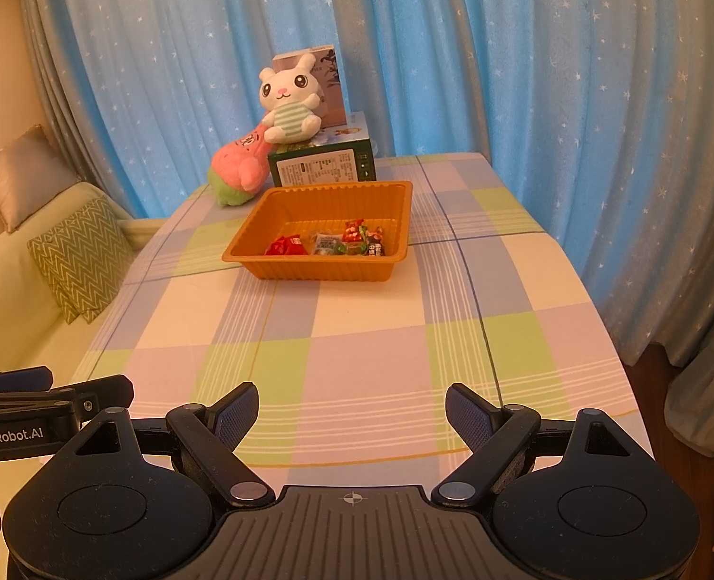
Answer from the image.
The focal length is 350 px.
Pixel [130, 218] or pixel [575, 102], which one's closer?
pixel [575, 102]
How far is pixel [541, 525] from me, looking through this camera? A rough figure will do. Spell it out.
four centimetres
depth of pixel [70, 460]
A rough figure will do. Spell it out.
five centimetres
